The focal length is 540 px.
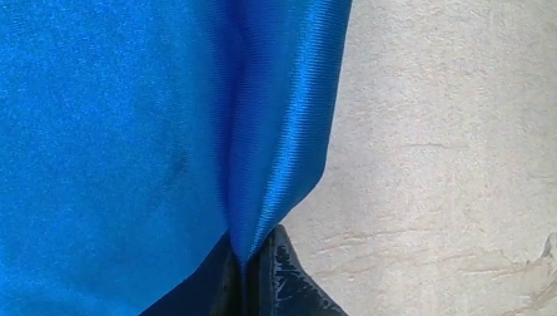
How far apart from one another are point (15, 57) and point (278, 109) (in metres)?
0.063

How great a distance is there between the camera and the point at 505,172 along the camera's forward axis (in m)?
0.213

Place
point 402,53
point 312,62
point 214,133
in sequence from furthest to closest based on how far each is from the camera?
1. point 402,53
2. point 214,133
3. point 312,62

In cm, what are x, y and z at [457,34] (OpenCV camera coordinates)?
(6.2, -4.3, 18.6)

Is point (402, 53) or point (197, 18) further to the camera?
point (402, 53)

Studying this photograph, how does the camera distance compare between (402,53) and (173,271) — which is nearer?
(173,271)

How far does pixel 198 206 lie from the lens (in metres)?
0.145

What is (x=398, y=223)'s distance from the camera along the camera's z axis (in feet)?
0.644

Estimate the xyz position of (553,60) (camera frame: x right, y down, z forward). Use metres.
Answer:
(0.109, -0.038, 0.209)

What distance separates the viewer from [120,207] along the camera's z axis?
0.143m

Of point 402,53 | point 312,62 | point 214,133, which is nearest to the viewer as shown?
point 312,62

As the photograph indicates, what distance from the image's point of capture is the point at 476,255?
21.9 centimetres

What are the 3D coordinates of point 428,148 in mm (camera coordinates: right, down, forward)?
(54, -3, 193)

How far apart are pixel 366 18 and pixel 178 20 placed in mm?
64

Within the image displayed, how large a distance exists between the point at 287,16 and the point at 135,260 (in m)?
0.078

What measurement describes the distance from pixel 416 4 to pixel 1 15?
122 millimetres

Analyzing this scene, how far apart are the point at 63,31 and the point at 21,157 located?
33mm

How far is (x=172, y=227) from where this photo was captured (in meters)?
0.146

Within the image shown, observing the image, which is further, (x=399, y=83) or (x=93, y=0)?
(x=399, y=83)

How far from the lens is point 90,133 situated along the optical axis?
5.38 inches

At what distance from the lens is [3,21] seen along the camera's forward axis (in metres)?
0.123

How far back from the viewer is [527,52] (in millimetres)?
202
